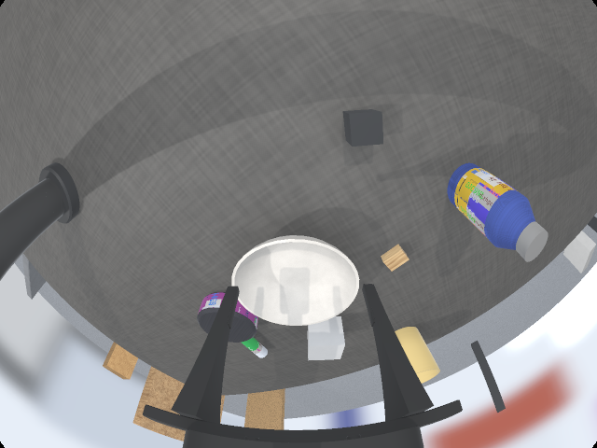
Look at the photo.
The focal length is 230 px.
75 millimeters: is point (436, 90) farther than that from the camera?
(a) Yes (b) No
Answer: a
200 millimeters: is the battery at (256, 347) farther than that from the camera?
(a) No (b) Yes
Answer: b
100 millimeters: is the cup at (418, 353) farther than that from the camera?
(a) Yes (b) No
Answer: a
270 millimeters: is the block at (363, 127) farther than that from the camera?
(a) Yes (b) No
Answer: b
